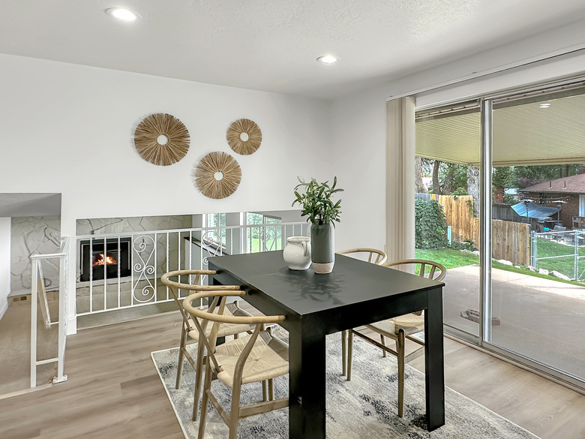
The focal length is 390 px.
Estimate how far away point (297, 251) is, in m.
2.352
